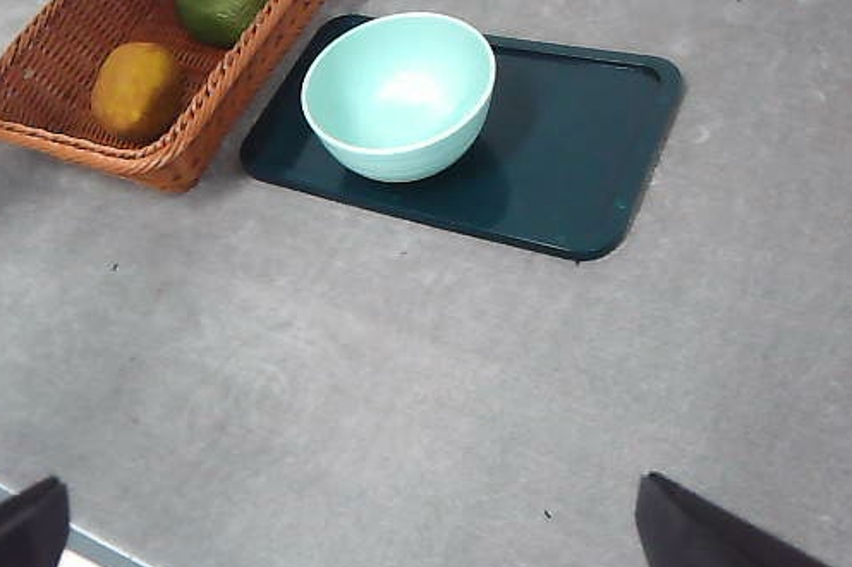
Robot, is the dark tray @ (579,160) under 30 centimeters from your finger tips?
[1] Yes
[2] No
[2]
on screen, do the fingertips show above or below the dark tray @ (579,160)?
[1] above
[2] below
[2]
